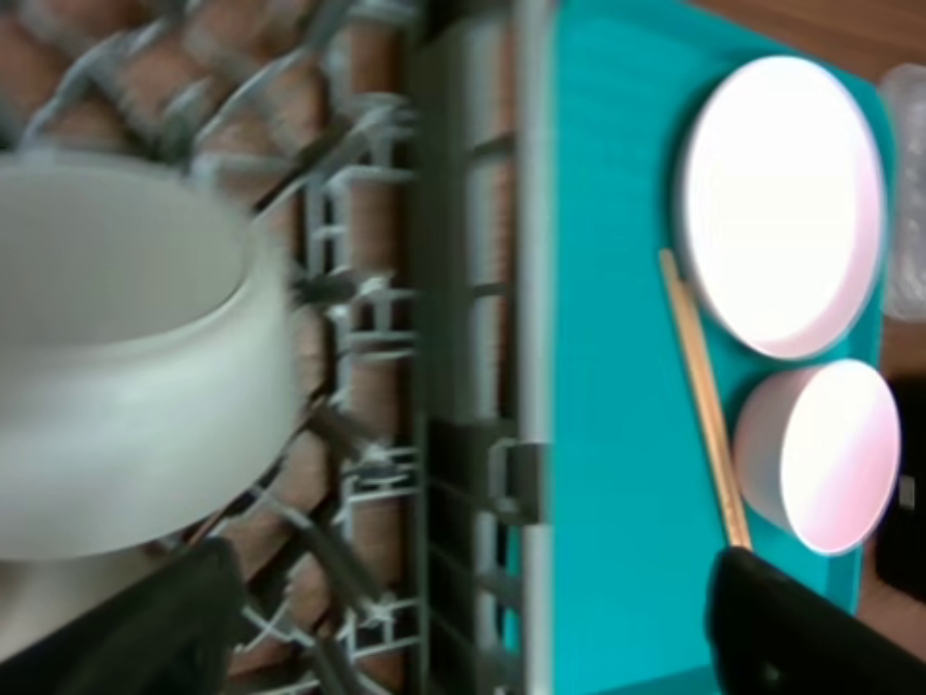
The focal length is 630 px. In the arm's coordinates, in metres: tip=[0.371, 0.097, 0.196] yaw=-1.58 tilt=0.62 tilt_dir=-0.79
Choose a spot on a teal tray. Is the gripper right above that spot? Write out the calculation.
Teal tray: pixel (643, 56)
Where the gripper would land: (267, 413)
Gap right in the picture ≈ 0.204 m
Gap up in the picture ≈ 0.193 m
Picture right, in the arm's axes = (cos(yaw), sin(yaw)) = (cos(-1.58), sin(-1.58)) = (-0.009, -1.000)
Picture up, in the arm's axes = (-sin(yaw), cos(yaw)) = (1.000, -0.009)
Move = gap right × picture right + gap up × picture up = 0.204 × (-0.009, -1.000) + 0.193 × (1.000, -0.009) = (0.191, -0.206) m
Target = tip + move = (0.371, 0.097) + (0.191, -0.206) = (0.562, -0.109) m
Distance to move = √(0.191² + (-0.206)²) = 0.281 m
Lined up (within 0.02 m)? 0.281 ≥ 0.02, so no
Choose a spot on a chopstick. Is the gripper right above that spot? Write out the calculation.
Chopstick: pixel (687, 319)
Where the gripper would land: (267, 413)
Gap right in the picture ≈ 0.242 m
Gap up in the picture ≈ 0.044 m
Picture right, in the arm's axes = (cos(yaw), sin(yaw)) = (cos(-1.58), sin(-1.58)) = (-0.009, -1.000)
Picture up, in the arm's axes = (-sin(yaw), cos(yaw)) = (1.000, -0.009)
Move = gap right × picture right + gap up × picture up = 0.242 × (-0.009, -1.000) + 0.044 × (1.000, -0.009) = (0.042, -0.242) m
Target = tip + move = (0.371, 0.097) + (0.042, -0.242) = (0.413, -0.145) m
Distance to move = √(0.042² + (-0.242)²) = 0.246 m
Lined up (within 0.02 m)? 0.246 ≥ 0.02, so no
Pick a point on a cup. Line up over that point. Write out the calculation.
Cup: pixel (815, 446)
Where the gripper would land: (267, 413)
Gap right in the picture ≈ 0.348 m
Gap up in the picture ≈ -0.039 m
Picture right, in the arm's axes = (cos(yaw), sin(yaw)) = (cos(-1.58), sin(-1.58)) = (-0.009, -1.000)
Picture up, in the arm's axes = (-sin(yaw), cos(yaw)) = (1.000, -0.009)
Move = gap right × picture right + gap up × picture up = 0.348 × (-0.009, -1.000) + (-0.039) × (1.000, -0.009) = (-0.042, -0.348) m
Target = tip + move = (0.371, 0.097) + (-0.042, -0.348) = (0.329, -0.251) m
Distance to move = √((-0.042)² + (-0.348)²) = 0.351 m
Lined up before moving (within 0.02 m)? 0.351 ≥ 0.02, so no
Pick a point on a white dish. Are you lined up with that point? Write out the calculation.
White dish: pixel (780, 199)
Where the gripper would land: (267, 413)
Gap right in the picture ≈ 0.321 m
Gap up in the picture ≈ 0.124 m
Picture right, in the arm's axes = (cos(yaw), sin(yaw)) = (cos(-1.58), sin(-1.58)) = (-0.009, -1.000)
Picture up, in the arm's axes = (-sin(yaw), cos(yaw)) = (1.000, -0.009)
Move = gap right × picture right + gap up × picture up = 0.321 × (-0.009, -1.000) + 0.124 × (1.000, -0.009) = (0.121, -0.322) m
Target = tip + move = (0.371, 0.097) + (0.121, -0.322) = (0.492, -0.225) m
Distance to move = √(0.121² + (-0.322)²) = 0.344 m
Lined up (within 0.02 m)? 0.344 ≥ 0.02, so no
